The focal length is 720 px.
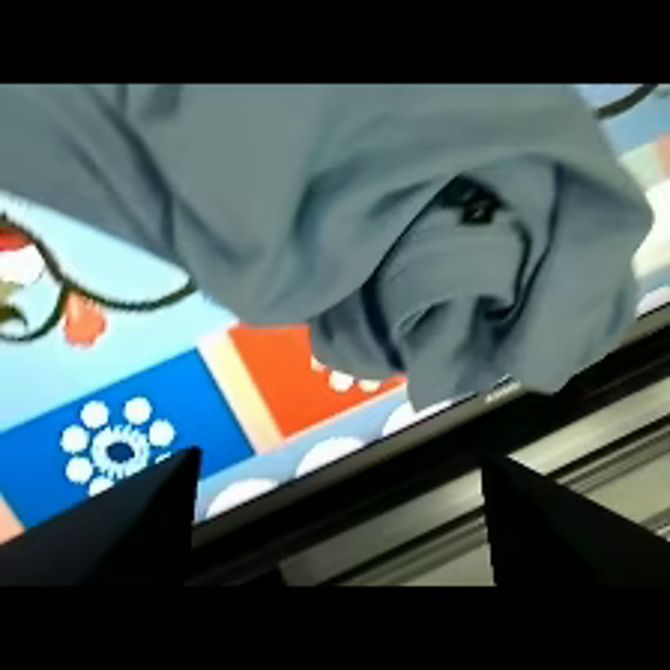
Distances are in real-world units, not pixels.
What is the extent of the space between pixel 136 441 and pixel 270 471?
0.075m

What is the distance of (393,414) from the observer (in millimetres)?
405

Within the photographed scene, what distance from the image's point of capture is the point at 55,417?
0.366 meters

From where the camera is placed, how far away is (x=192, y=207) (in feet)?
1.078

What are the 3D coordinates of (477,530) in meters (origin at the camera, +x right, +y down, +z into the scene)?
(0.095, 0.107, 0.416)

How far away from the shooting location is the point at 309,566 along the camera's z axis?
40.2 centimetres

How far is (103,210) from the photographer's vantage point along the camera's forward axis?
341 millimetres

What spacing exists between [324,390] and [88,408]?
4.91 inches

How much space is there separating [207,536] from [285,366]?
0.345ft

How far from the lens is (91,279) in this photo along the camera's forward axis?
0.353 meters

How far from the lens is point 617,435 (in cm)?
42.5

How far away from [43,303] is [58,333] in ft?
0.054

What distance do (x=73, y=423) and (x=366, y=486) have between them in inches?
6.45

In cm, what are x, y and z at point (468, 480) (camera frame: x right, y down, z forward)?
(9.0, 7.7, 41.6)

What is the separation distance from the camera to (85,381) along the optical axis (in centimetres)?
36.5

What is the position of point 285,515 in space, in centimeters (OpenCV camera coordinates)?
(-1.5, 9.5, 40.3)

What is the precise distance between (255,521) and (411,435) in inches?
3.95

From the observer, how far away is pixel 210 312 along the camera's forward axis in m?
0.371
